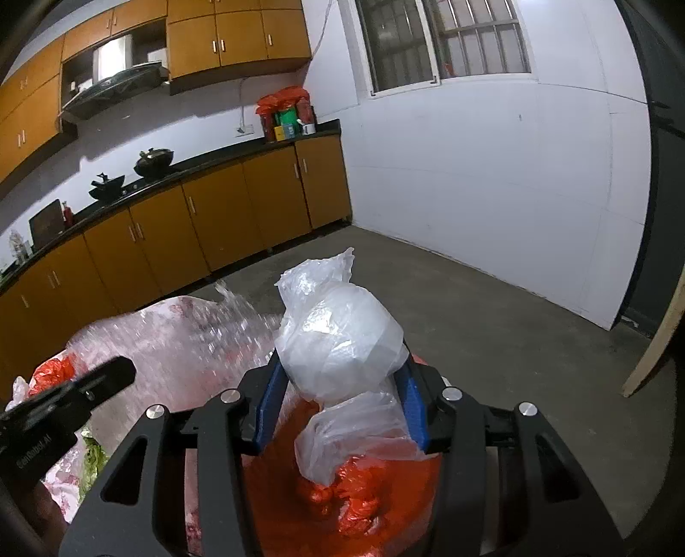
which farther pixel (553,154) or pixel (124,371):
Pixel (553,154)
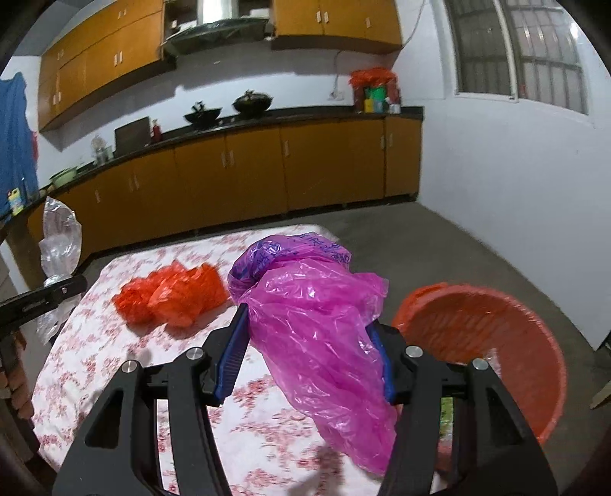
which farther pixel (348,185) or pixel (320,342):
Pixel (348,185)
